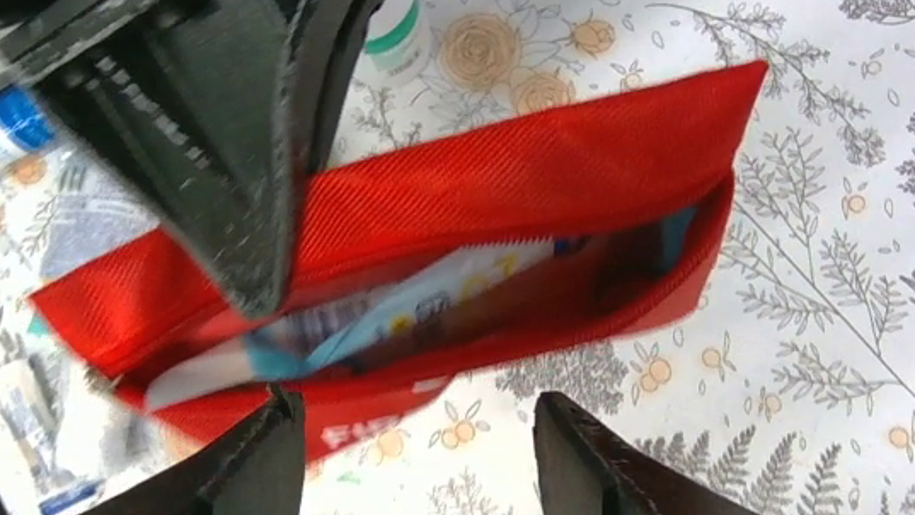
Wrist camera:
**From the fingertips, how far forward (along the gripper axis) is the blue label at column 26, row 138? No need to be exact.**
~23 cm

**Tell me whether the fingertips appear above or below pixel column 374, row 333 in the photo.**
below

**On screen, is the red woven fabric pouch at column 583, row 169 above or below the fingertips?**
above

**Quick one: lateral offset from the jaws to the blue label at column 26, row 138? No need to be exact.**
left 20 cm

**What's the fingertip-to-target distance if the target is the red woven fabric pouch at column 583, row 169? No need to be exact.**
~7 cm

